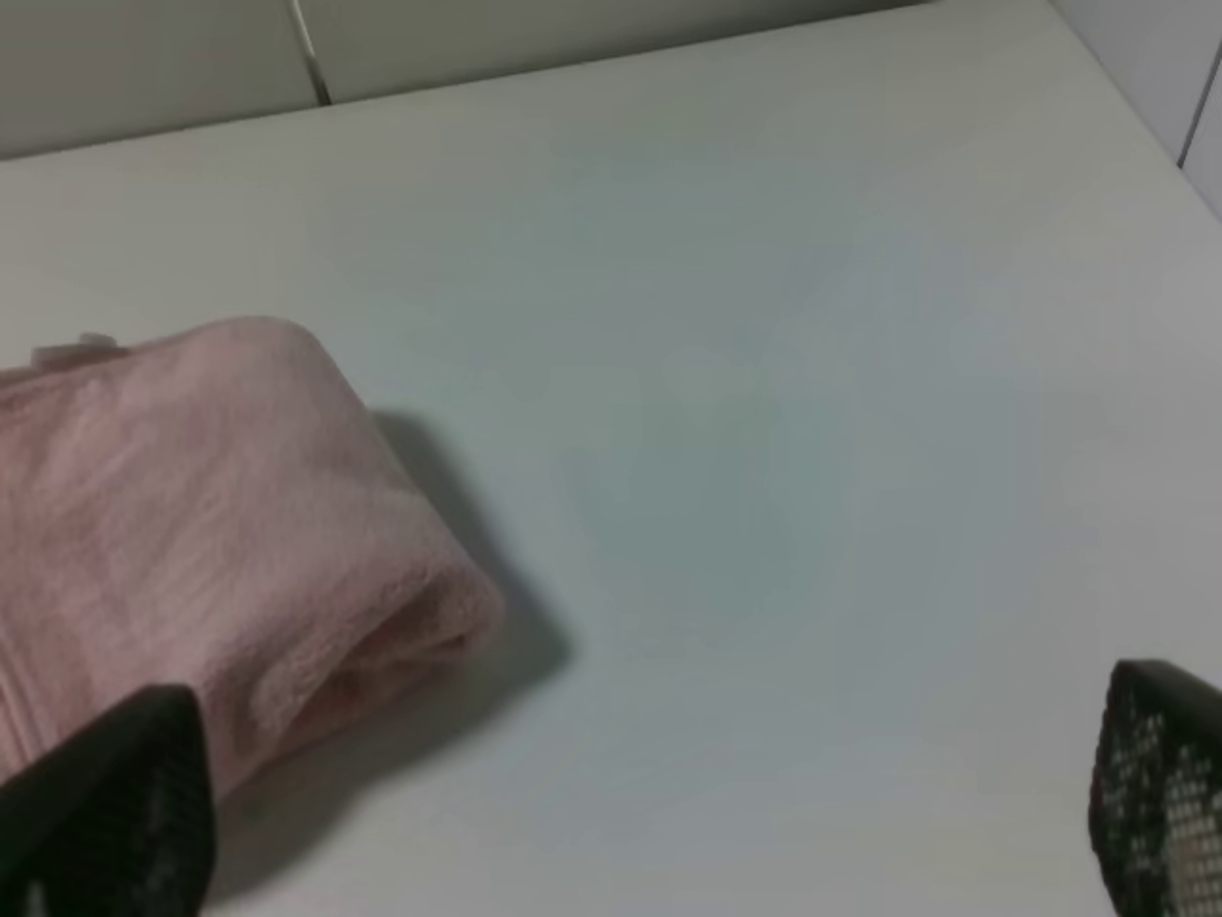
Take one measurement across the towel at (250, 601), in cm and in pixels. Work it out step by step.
Physical size ≈ 16.8 cm
Edges: (250, 319), (250, 776)
Apparent size = 776 - 319 = 457 px
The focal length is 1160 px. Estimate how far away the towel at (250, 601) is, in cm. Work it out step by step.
Distance from the camera = focal length × physical size / apparent size = 1160 × 16.8 / 457 = 42.6 cm
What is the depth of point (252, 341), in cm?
43.4
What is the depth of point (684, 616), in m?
0.426
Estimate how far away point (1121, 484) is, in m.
0.450
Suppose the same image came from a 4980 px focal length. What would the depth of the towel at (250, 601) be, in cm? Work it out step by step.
Distance from the camera = focal length × physical size / apparent size = 4980 × 16.8 / 457 = 183.1 cm
